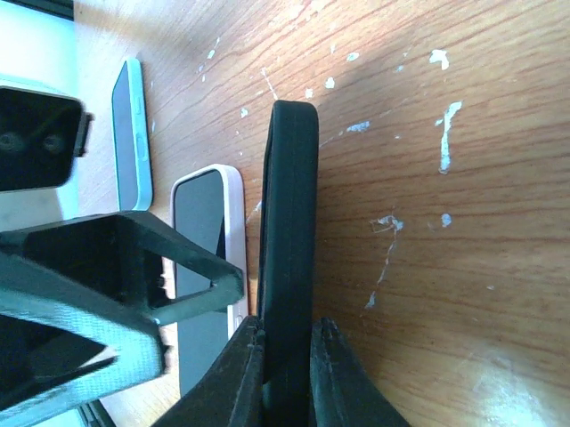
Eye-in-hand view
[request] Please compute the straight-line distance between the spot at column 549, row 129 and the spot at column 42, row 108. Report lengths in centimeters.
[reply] 17.1 centimeters
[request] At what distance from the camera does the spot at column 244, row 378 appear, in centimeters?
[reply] 6.1 centimeters
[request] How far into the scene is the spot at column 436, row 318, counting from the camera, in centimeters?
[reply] 10.5 centimeters
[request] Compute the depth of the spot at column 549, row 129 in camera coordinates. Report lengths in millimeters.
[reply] 83 millimeters
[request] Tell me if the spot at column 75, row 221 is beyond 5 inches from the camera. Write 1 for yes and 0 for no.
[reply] 1
